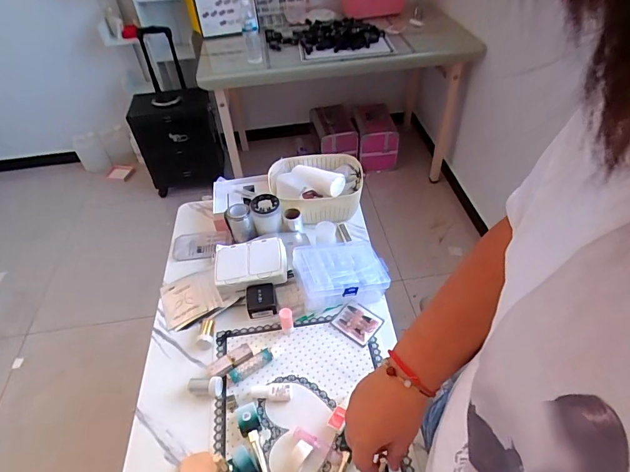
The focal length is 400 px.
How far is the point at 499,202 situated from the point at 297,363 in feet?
5.234

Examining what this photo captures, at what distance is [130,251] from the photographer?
1.854 m

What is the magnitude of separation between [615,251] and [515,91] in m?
1.710

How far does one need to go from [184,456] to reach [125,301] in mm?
1293

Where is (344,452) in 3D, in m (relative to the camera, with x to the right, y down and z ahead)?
(0.043, 0.313, 0.575)

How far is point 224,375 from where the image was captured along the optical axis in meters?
0.664

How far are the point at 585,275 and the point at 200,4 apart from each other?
7.167 feet

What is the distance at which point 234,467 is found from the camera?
1.779 ft

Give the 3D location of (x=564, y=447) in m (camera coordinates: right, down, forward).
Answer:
(0.127, 0.108, 0.203)

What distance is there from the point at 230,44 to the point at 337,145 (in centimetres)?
71.5

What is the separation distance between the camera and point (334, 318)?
74.0 cm

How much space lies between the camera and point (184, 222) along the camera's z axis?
0.943 metres

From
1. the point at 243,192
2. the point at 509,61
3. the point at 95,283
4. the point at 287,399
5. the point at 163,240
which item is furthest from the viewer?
the point at 163,240

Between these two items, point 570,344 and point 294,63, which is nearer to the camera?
point 570,344

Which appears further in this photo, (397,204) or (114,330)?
(397,204)

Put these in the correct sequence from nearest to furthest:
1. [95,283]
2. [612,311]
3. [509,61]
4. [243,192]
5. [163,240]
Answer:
[612,311]
[243,192]
[509,61]
[95,283]
[163,240]

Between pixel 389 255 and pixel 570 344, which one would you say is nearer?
pixel 570 344

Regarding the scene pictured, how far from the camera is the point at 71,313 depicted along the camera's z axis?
1659 mm

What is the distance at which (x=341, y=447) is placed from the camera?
582 mm

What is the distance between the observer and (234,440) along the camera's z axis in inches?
23.94

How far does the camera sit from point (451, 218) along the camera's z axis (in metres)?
1.932

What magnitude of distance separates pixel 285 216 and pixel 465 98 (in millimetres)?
1231

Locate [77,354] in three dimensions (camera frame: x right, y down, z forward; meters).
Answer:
(-0.974, 0.487, 1.634)
